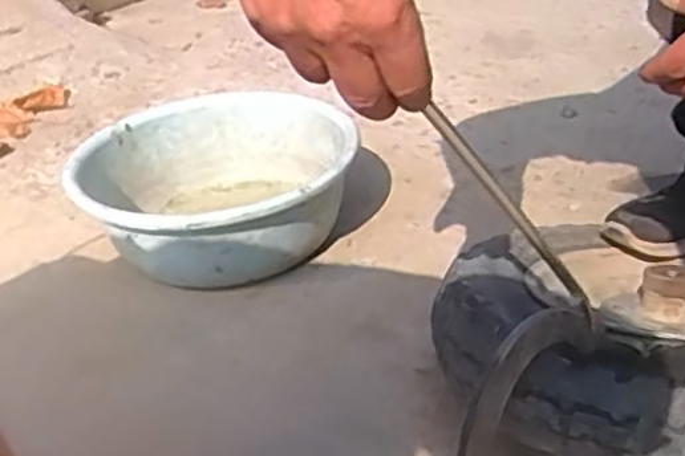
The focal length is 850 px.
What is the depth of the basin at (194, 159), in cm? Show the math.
Opposite edges: (61, 181), (359, 145)
Real size ≈ 39.7 cm
Size in the image = √((359 − 61)² + (181 − 145)²) = 300 px
Distance = focal length × real size / size in the image = 850 × 39.7 / 300 = 112.5 cm
